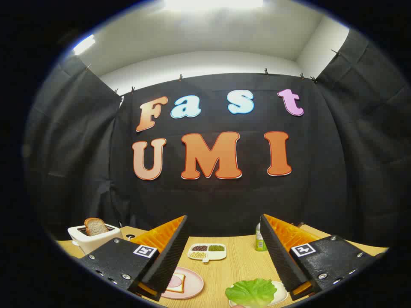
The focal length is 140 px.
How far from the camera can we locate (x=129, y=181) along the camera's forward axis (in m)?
0.949

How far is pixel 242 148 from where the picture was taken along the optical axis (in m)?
0.834

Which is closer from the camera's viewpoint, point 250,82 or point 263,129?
point 263,129

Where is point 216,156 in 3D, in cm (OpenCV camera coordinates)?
(6.5, 1.3, 84.5)

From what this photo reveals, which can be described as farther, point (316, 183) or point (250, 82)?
point (250, 82)

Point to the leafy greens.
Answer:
[251, 291]

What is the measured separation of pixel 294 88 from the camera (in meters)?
0.978

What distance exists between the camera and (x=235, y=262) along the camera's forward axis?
13.67 inches

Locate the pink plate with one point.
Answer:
(194, 285)

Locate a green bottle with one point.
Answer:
(260,242)

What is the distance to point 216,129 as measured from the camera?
0.912 m

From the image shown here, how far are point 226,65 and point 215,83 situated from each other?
0.523 meters

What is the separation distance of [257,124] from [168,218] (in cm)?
93.4

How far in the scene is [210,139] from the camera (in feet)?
2.933

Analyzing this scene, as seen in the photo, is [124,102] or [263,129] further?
[124,102]

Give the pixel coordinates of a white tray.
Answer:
[280, 292]

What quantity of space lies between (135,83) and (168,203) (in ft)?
5.326

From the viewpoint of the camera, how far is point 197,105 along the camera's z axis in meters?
1.012

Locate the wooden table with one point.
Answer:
(244, 265)

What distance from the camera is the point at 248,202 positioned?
0.733 meters

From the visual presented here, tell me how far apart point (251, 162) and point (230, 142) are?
18.8 cm

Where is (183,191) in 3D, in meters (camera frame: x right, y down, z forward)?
(-0.137, 0.260, 0.827)

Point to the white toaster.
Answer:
(92,239)
